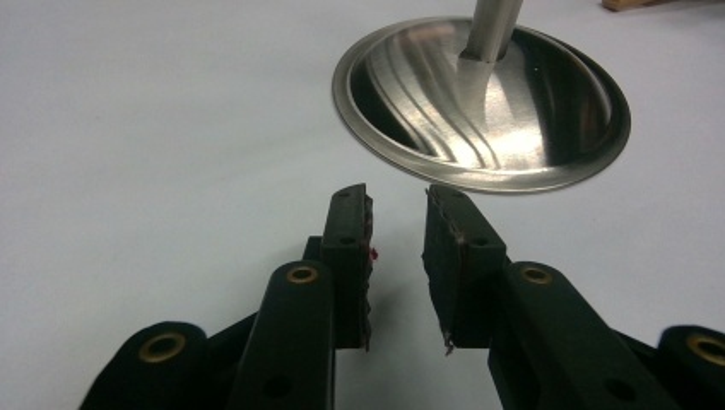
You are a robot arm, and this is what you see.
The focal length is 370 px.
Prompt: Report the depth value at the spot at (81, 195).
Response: 0.147 metres

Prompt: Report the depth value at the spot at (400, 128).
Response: 0.165 metres

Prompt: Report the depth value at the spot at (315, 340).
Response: 0.054 metres

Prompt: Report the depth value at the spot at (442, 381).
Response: 0.105 metres

